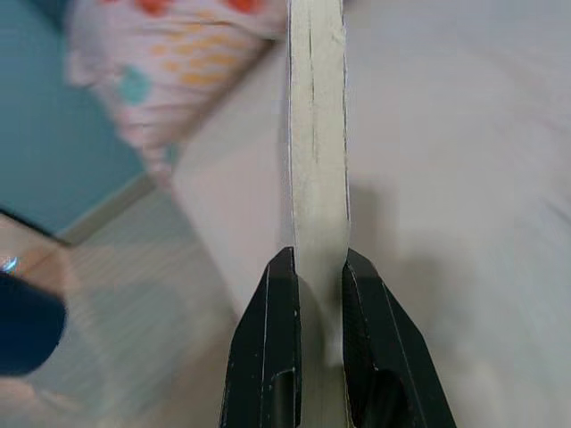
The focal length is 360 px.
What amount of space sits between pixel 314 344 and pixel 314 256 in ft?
0.071

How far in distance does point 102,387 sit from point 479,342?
870 millimetres

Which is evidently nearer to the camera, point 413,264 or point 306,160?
point 306,160

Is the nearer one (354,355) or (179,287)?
(354,355)

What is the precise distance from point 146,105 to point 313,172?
423 mm

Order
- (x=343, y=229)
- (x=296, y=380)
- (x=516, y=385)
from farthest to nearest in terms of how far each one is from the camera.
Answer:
1. (x=516, y=385)
2. (x=343, y=229)
3. (x=296, y=380)

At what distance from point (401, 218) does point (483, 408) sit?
0.504 feet

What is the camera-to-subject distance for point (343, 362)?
8.4cm

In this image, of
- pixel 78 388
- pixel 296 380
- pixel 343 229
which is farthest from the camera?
pixel 78 388

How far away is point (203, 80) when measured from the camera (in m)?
0.463

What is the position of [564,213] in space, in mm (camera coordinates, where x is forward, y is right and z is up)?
(284, 220, -3)

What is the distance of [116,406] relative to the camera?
80.4 cm

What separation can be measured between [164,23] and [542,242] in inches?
18.41

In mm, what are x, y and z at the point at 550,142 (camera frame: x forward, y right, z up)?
(321, 237, 60)

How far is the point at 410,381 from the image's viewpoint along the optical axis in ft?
0.210

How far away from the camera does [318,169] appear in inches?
3.76

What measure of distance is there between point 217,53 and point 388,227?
0.312 meters

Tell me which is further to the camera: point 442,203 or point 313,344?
point 442,203

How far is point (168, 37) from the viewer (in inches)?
17.58

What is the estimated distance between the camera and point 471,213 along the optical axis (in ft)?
1.010

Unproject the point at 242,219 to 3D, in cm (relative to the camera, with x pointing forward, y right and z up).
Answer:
(38.8, -4.6, -1.1)

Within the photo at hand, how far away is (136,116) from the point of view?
465mm

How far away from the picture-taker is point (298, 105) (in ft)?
0.328
